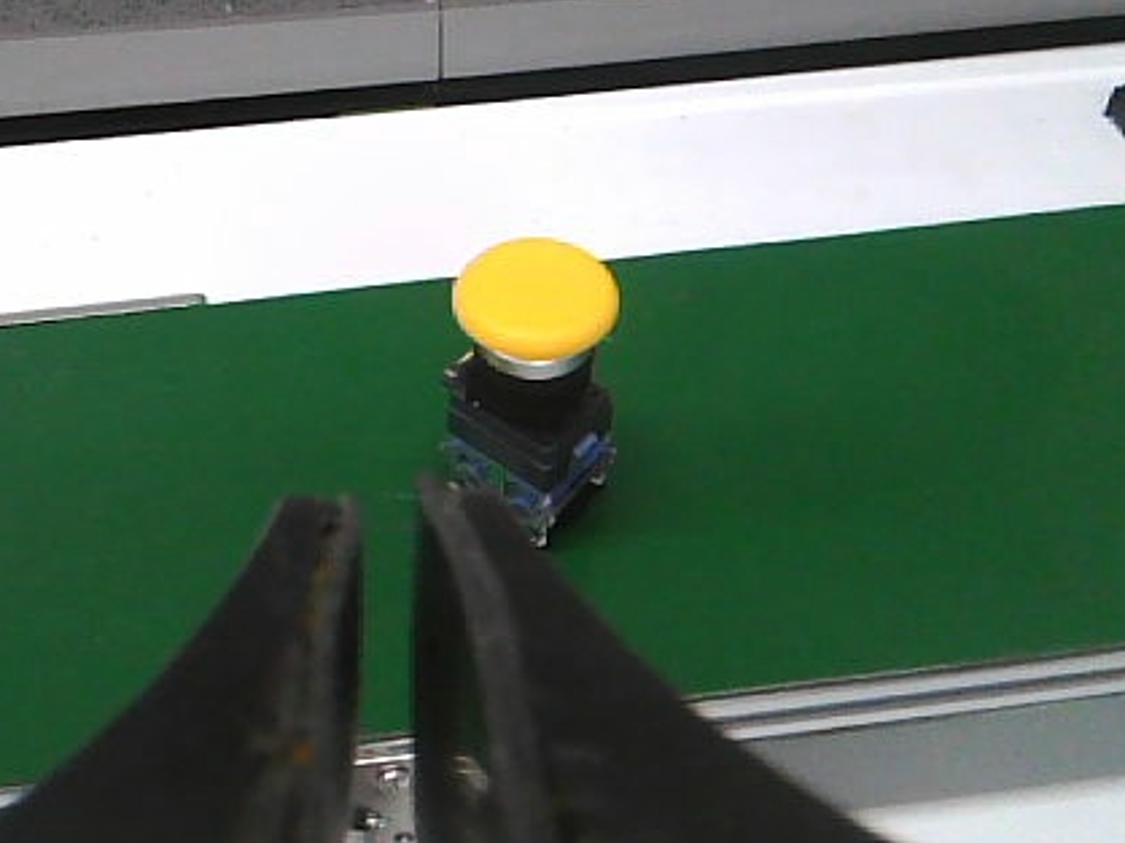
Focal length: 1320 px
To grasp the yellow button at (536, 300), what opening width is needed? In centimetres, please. 4 cm
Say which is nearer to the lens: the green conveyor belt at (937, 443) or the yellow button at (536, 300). The yellow button
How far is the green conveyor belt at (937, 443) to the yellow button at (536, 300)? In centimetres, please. 13 cm
